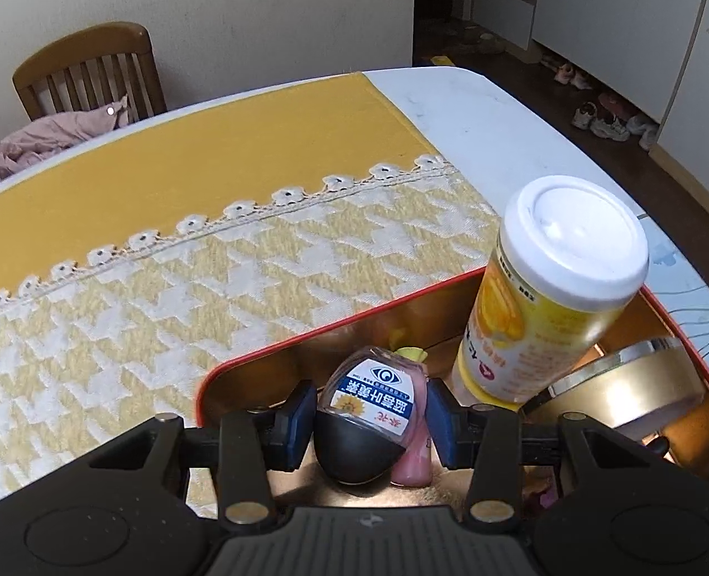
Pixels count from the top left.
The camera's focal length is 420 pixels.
Of the pink little bottle located at (x=413, y=462) and the yellow houndstooth cloth located at (x=151, y=320), the camera is farther from the yellow houndstooth cloth.
Checking the white table located at (x=486, y=130) against the small bottle located at (x=369, y=404), the one with less depth is the small bottle.
The point at (x=77, y=306) lies at roughly 235 millimetres from the camera.
The point at (x=687, y=206) lies at a distance from the point at (x=528, y=14) of about 1447 millimetres.
Measured point to point, the wooden chair located at (x=90, y=69) and the white table located at (x=486, y=130) are 942 millimetres apart.
